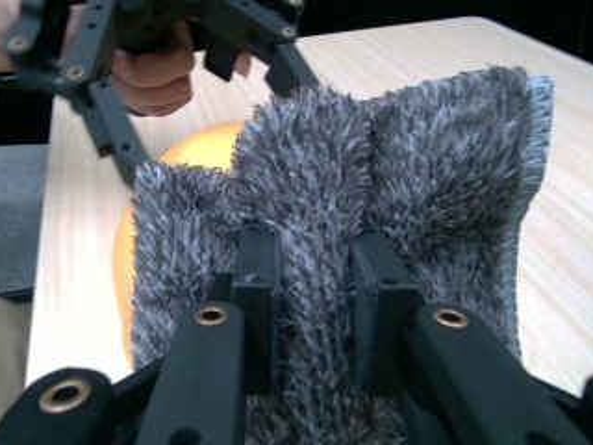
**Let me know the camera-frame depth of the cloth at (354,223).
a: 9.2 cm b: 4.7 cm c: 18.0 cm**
a

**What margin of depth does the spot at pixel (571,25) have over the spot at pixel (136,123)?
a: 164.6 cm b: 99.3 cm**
b

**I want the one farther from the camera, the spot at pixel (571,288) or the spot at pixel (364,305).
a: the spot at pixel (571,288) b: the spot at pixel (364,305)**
a

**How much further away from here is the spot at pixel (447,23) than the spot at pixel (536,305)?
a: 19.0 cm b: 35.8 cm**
b

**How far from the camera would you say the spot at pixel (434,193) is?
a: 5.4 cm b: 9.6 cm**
b

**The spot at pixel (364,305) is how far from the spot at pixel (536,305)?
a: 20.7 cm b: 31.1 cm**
a

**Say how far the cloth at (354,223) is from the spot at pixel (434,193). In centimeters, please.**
2.0 cm.

